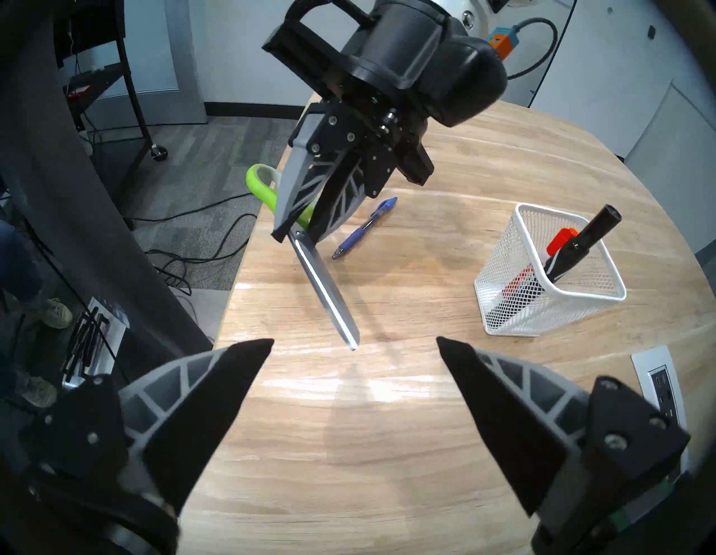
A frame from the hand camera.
- Any idea how far the pen holder at pixel x=543, y=287 is from the black marker at pixel x=581, y=245? (Unit: m)
= 0.042
- What distance separates the spot at x=527, y=285 from the camera? (Unit: m)
= 0.207
- Distance of the black marker at pixel x=581, y=245 from the lens? (Unit: m)
= 0.177
- By what amount is the spot at x=497, y=282 deeper than the spot at x=329, y=207? (Unit: m)
= 0.069
- Pick the farther one: the pen holder at pixel x=543, y=287 or the spot at x=413, y=83.
= pen holder at pixel x=543, y=287
- Please report the distance between the lens and the spot at x=110, y=215. (Unit: m)
= 0.335
- the spot at x=490, y=411 vs the spot at x=476, y=240, which is further away
= spot at x=476, y=240
